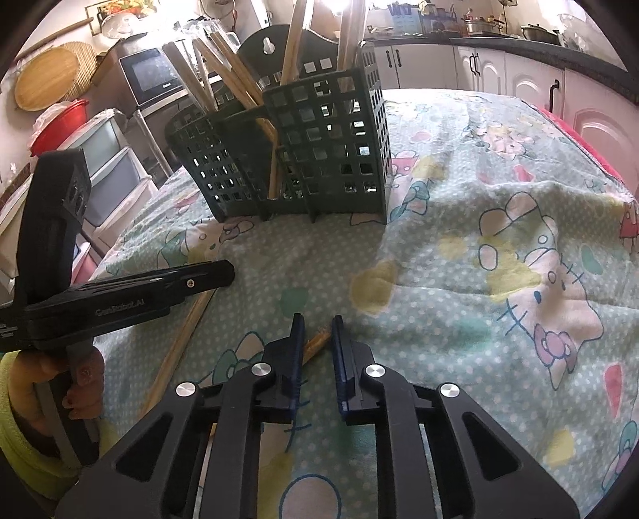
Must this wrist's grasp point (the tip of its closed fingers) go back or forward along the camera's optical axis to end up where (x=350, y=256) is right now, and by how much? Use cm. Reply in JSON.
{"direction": "forward", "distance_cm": 2.9}

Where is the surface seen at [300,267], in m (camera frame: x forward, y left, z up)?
(0.163, 0.011, -0.003)

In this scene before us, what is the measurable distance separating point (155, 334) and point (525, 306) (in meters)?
0.253

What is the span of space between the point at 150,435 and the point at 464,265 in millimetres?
166

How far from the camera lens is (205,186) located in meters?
0.210

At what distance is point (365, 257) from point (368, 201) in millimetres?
46

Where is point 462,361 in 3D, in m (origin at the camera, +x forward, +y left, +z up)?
(0.095, -0.069, -0.047)

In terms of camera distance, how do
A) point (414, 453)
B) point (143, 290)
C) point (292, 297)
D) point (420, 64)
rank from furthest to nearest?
point (420, 64), point (292, 297), point (143, 290), point (414, 453)

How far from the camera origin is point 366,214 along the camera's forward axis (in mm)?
181

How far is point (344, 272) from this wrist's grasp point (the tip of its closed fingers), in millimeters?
40

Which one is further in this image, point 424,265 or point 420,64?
point 420,64

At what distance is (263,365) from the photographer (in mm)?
80

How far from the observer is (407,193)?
0.173 m

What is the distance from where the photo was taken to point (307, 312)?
138 mm

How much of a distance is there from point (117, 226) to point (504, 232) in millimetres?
993

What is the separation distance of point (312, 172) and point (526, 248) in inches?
6.20

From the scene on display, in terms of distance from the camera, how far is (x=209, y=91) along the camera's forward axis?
0.434 feet

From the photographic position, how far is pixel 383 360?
0.357 feet

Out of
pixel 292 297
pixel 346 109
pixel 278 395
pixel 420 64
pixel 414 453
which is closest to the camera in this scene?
pixel 414 453

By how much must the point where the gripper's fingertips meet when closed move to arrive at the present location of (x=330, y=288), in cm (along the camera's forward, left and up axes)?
(1.6, -0.7, 2.1)

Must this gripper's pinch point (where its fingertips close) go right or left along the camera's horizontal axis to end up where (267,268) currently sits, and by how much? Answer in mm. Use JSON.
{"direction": "left", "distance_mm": 36}

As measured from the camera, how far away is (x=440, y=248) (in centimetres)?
13.8

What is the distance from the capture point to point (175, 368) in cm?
13.4

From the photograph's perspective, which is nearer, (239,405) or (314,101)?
(239,405)

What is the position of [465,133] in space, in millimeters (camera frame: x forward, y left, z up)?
(231, -182, 158)

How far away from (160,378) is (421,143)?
325 mm

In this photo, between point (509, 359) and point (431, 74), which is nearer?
point (509, 359)
